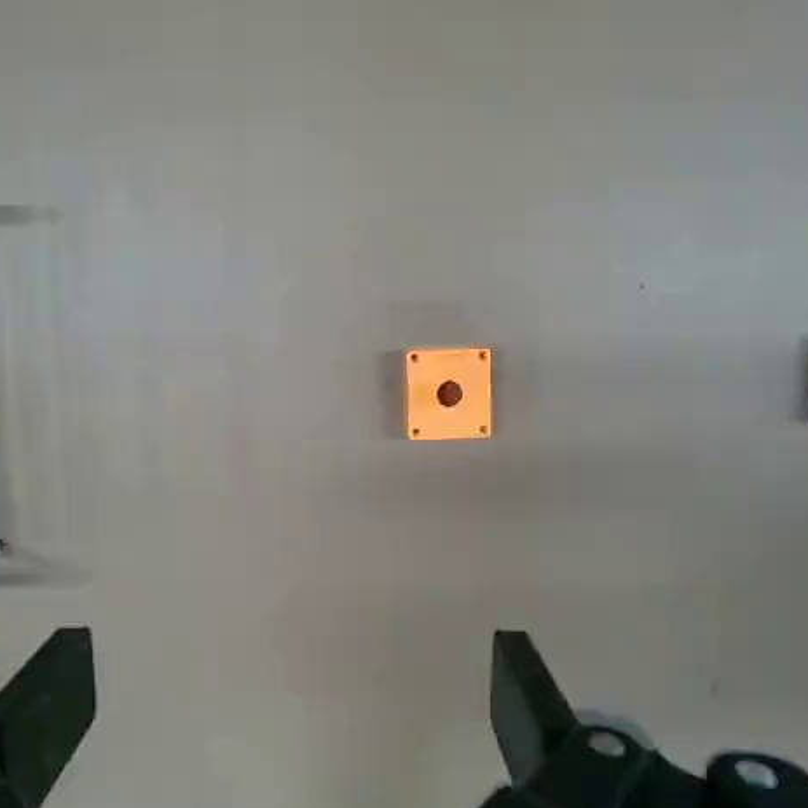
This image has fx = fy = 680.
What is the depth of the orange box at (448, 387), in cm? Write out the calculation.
Actual size ≈ 7.6 cm
Edge pixels: (448, 349), (448, 438)
Size in the image = 438 - 349 = 89 px
Depth = focal length · actual size / size in the image = 680 · 7.6 / 89 = 58.1 cm
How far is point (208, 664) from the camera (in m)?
0.640
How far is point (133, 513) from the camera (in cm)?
61.7
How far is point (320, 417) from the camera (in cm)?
60.9
